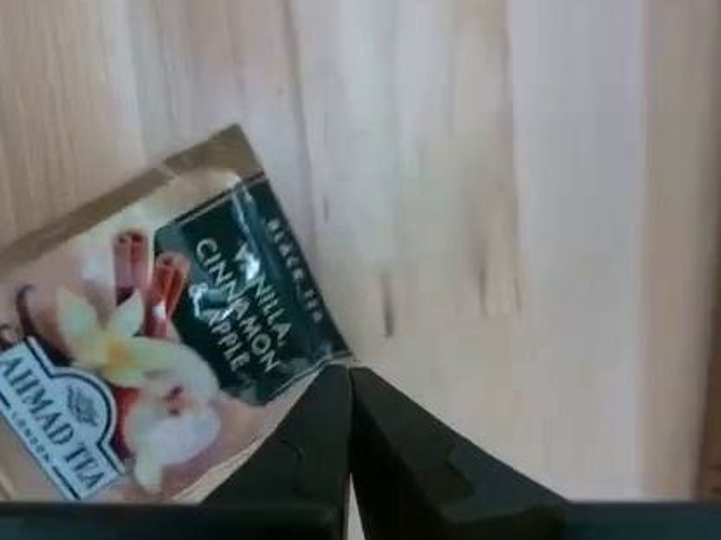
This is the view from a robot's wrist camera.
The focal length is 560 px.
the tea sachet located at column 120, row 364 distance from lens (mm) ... 106
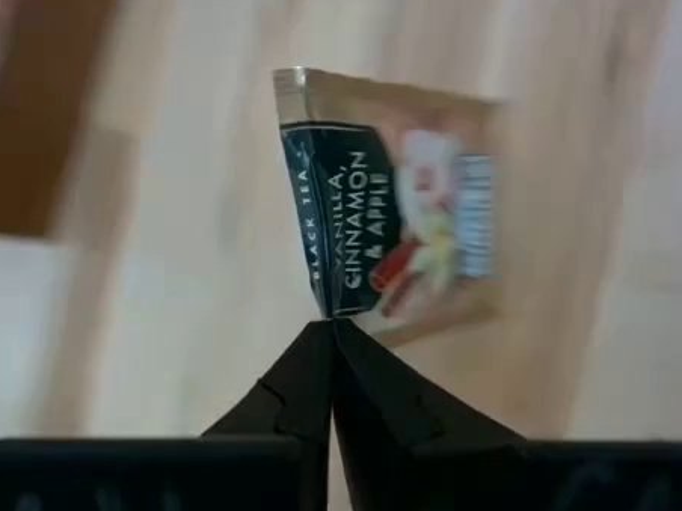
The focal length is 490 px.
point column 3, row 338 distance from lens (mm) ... 212
